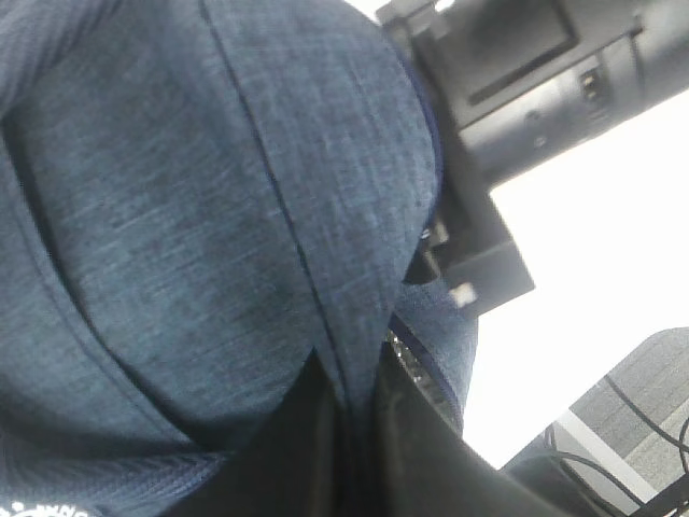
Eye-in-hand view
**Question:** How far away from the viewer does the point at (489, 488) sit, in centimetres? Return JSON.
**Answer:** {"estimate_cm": 6.7}

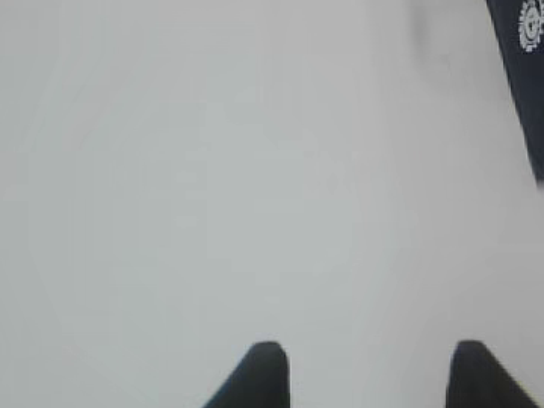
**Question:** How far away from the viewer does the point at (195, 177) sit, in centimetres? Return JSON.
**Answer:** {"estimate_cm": 39.0}

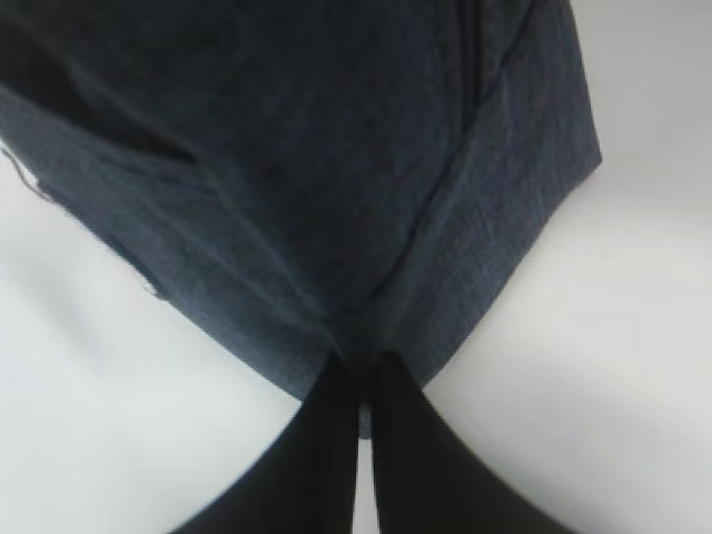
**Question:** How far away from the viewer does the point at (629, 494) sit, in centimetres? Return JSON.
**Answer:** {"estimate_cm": 13.2}

